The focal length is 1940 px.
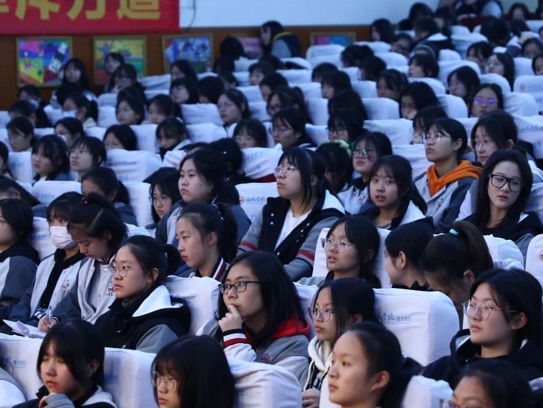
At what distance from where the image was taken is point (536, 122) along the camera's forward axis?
10.5 meters

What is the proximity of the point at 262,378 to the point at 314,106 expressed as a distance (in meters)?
8.91

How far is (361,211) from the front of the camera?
8.92 metres

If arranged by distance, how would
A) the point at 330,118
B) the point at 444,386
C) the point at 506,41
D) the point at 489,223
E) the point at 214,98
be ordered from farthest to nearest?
1. the point at 506,41
2. the point at 214,98
3. the point at 330,118
4. the point at 489,223
5. the point at 444,386

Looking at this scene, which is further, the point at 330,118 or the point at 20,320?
the point at 330,118

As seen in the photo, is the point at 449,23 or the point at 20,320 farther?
the point at 449,23

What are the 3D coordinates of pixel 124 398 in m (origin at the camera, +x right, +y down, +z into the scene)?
(-0.42, 0.56, 5.57)

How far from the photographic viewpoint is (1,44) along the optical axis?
17.7 metres

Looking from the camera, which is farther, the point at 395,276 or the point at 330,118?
the point at 330,118

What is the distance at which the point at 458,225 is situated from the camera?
613 cm

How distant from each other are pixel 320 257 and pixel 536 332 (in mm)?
2240

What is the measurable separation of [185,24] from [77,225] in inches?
456

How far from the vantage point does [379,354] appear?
15.7ft

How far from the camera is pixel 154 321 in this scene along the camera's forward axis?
20.9 ft

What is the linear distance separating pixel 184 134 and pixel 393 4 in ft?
29.1

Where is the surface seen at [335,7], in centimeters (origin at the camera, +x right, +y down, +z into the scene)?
(68, -208, 2062)

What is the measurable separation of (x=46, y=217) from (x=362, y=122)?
8.89 feet

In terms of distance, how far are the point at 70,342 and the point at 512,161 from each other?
2.58 metres

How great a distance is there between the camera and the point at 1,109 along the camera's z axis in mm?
17906

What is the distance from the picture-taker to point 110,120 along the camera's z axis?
15.4 metres

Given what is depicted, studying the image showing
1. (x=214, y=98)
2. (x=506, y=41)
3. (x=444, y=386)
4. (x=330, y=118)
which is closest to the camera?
(x=444, y=386)

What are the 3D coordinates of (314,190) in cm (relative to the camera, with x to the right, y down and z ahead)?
(19, -6, 848)

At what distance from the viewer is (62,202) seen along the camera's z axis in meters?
8.20
